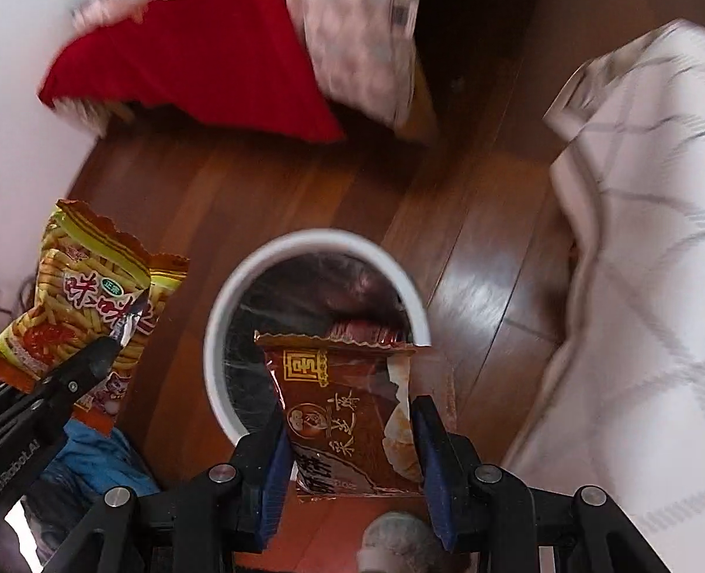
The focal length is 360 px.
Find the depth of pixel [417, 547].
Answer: about 41.1 centimeters
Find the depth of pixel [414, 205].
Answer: about 64.8 centimeters
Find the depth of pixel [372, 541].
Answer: about 44.9 centimeters
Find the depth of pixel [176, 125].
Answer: about 106.2 centimeters
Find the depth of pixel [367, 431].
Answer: about 9.9 centimeters
